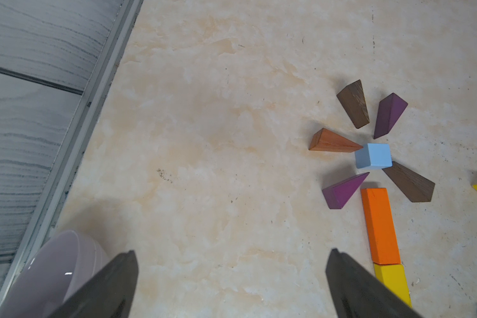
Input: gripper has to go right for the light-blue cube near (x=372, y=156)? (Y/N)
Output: Y
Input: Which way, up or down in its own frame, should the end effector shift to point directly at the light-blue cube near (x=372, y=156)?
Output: Down
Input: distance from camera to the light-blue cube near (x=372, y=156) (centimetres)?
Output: Roughly 28.4 cm
